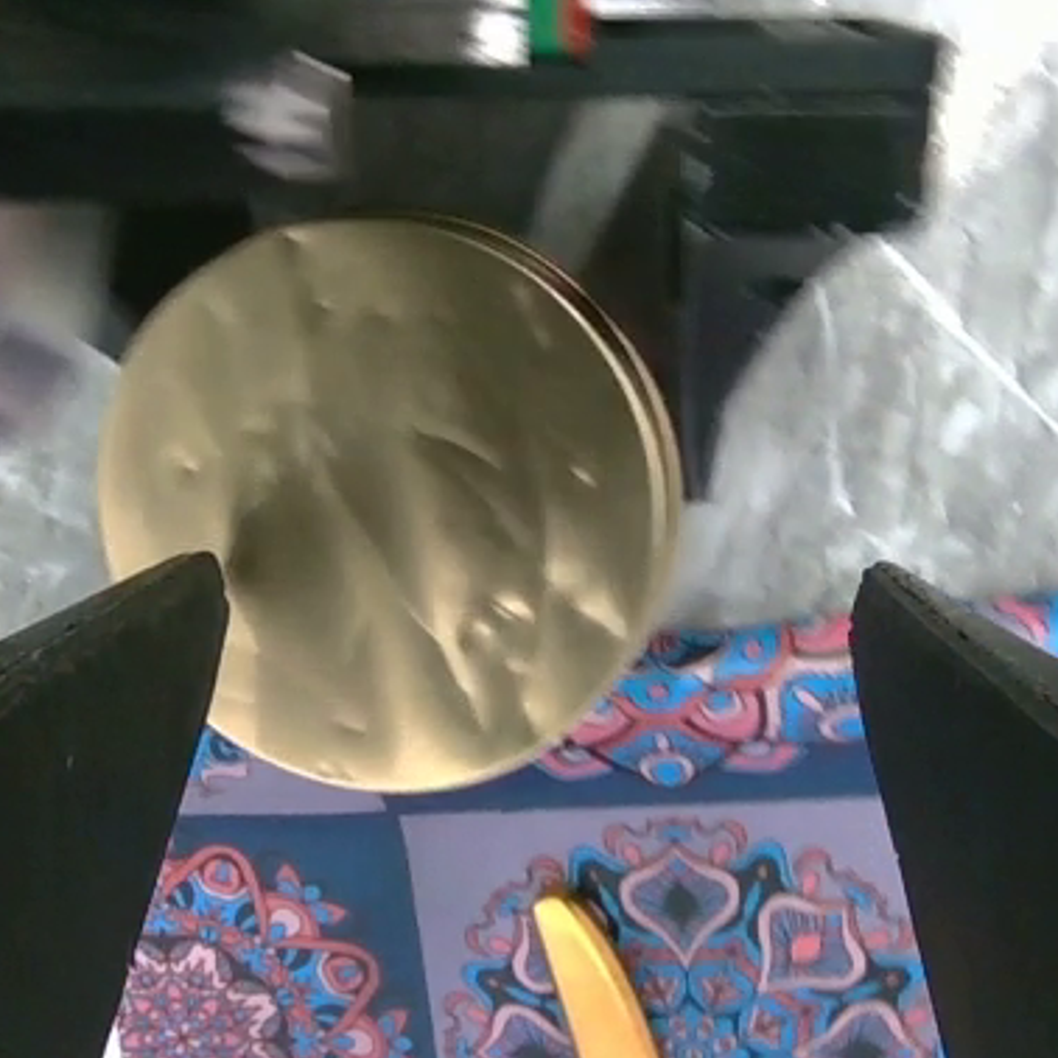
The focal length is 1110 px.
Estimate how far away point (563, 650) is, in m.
0.151
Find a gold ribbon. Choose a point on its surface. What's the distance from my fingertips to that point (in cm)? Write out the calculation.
Where the fingertips would meet: pixel (528, 587), depth ≈ 14.9 cm
Gold ribbon: pixel (603, 1017), depth ≈ 23.1 cm
Forward = object depth - fingertip depth = 23.1 - 14.9 = 8.2 cm
Right of the fingertips ≈ 1.3 cm
Down from the fingertips ≈ 10.1 cm
Total distance = sqrt(forward^2 + right^2 + down^2) = sqrt(8.2^2 + 1.3^2 + 10.1^2) = 13.1 cm
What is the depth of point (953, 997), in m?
0.110
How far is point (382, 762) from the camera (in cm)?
15.8
